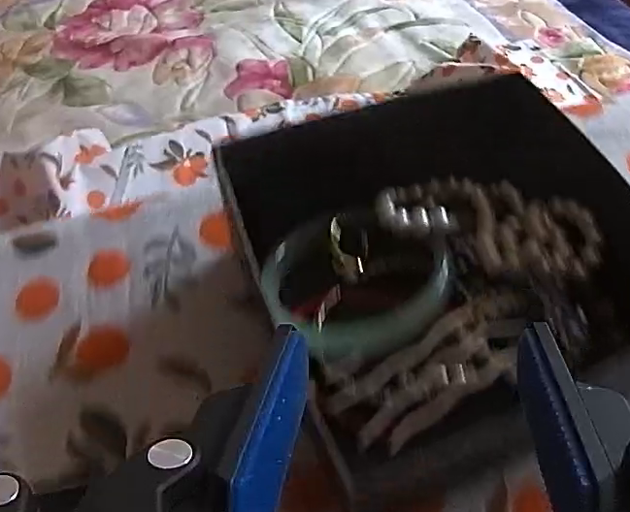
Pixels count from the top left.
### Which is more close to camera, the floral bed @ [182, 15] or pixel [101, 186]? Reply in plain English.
The floral bed @ [182, 15] and pixel [101, 186] differ in depth, and the closer of them is pixel [101, 186].

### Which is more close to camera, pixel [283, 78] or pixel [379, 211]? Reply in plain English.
Pixel [283, 78] and pixel [379, 211] differ in depth, and the closer of them is pixel [379, 211].

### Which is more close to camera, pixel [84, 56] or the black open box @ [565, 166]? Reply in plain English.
Pixel [84, 56] and the black open box @ [565, 166] differ in depth, and the closer of them is the black open box @ [565, 166].

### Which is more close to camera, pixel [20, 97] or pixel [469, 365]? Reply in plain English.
Pixel [20, 97] and pixel [469, 365] differ in depth, and the closer of them is pixel [469, 365].

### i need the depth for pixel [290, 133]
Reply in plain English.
The camera sees pixel [290, 133] at a depth of 8.1 inches.

